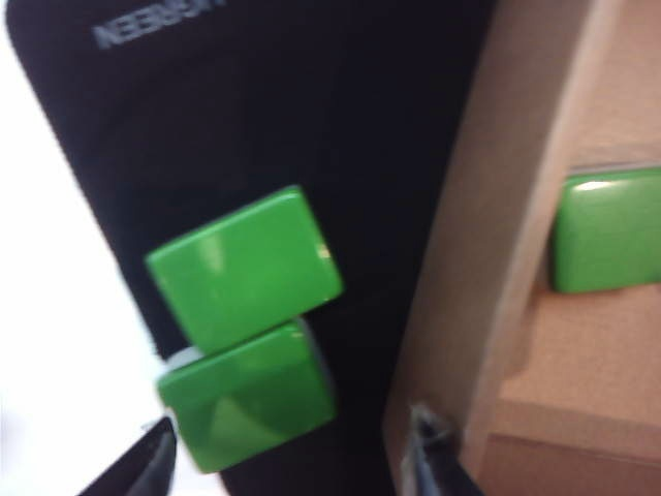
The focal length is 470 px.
is the spot at pixel (139,236) further away than 4 in from cam
Answer: yes
How far does the camera sit from the spot at pixel (425,196) (inches)? Answer in a sentence.
Answer: Seen from the camera, the spot at pixel (425,196) lies at a depth of 5.8 in.
What's the depth of the spot at pixel (42,208) in this frame (inches)? Answer in a sentence.
Answer: The spot at pixel (42,208) sits 5.5 in from the camera.
Please tell me the depth of the spot at pixel (176,171) as seen from the camera. Give it in inches. Answer in a sentence.
Answer: The z-distance from the camera to the spot at pixel (176,171) is 5.5 in.
